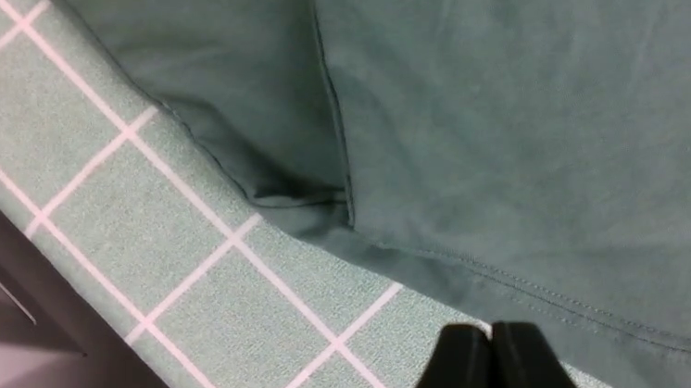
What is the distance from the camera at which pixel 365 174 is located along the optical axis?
0.266 meters

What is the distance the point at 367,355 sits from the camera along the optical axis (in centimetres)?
27.9

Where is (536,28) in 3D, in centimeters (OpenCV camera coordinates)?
(6.0, -5.2, 25.7)

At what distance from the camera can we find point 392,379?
0.915ft

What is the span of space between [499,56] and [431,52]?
22 millimetres

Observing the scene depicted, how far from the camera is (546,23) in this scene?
25.6 cm

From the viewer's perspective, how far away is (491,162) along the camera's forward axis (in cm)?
26.3

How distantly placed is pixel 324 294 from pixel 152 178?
67mm

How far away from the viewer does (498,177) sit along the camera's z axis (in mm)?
263

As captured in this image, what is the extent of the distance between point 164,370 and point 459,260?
0.104m

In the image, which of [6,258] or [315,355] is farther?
[6,258]

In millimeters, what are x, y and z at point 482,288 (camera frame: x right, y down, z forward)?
(44, 31, 269)

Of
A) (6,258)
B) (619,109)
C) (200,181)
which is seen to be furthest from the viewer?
(6,258)

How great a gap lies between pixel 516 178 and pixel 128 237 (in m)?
0.127

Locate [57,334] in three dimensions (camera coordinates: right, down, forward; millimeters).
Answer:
(-165, 81, 521)

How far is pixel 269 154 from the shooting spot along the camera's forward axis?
0.272m

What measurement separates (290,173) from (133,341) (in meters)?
0.077

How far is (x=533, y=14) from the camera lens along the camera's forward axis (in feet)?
0.841

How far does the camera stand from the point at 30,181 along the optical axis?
289mm

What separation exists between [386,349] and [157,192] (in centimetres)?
9.0

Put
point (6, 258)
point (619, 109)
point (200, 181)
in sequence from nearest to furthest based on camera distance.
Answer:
point (619, 109), point (200, 181), point (6, 258)

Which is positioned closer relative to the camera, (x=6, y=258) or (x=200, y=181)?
(x=200, y=181)

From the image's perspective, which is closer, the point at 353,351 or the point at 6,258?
the point at 353,351
